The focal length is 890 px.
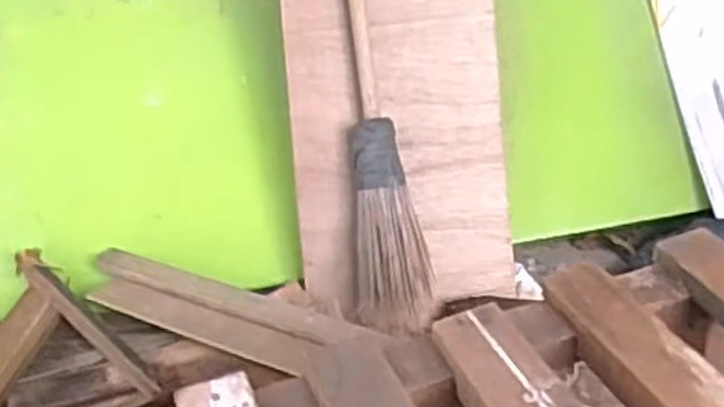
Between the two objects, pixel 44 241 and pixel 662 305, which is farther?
pixel 44 241

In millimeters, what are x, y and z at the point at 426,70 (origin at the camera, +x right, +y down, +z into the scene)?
(97, -202, 1345)

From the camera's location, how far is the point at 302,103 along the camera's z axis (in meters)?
1.33

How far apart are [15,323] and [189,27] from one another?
0.54 m

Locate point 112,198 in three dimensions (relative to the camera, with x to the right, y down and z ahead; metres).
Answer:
(-0.397, -0.009, 1.414)

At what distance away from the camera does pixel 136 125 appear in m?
1.44

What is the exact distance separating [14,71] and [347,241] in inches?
23.58

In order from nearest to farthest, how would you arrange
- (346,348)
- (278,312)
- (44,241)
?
(346,348) < (278,312) < (44,241)

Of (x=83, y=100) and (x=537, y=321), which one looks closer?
(x=537, y=321)

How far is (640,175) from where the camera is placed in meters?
1.48

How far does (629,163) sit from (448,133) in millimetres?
343

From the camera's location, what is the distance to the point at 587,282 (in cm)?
74.2

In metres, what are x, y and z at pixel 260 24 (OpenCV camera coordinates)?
(-0.165, -0.291, 1.444)

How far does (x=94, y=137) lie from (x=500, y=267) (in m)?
0.67

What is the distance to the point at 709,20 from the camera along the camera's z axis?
1.50m

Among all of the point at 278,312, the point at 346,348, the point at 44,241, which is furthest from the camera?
the point at 44,241

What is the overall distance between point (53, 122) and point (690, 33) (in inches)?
41.61

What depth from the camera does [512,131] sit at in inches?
61.04

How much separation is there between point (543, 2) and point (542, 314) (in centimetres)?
93.5

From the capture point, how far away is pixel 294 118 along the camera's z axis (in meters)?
1.33

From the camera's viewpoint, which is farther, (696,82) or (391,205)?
(696,82)

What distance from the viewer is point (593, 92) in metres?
1.53

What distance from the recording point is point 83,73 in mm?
1424
